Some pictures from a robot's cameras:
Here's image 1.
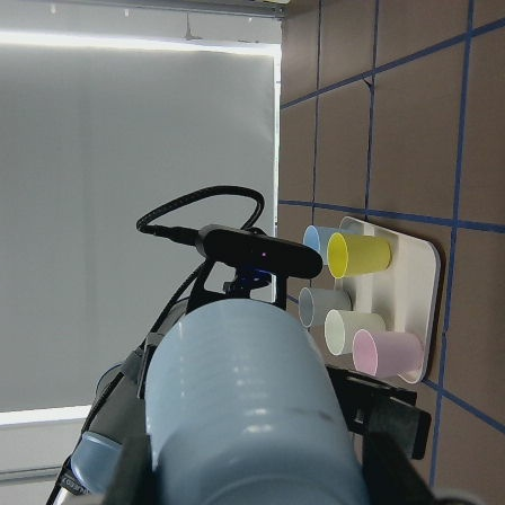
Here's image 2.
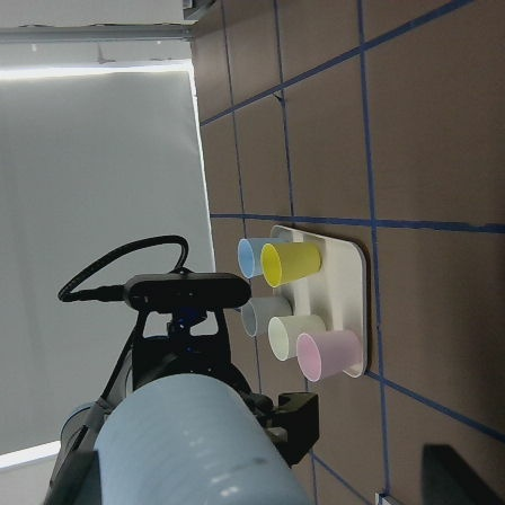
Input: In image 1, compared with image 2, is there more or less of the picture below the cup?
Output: more
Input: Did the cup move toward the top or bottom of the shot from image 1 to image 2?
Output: bottom
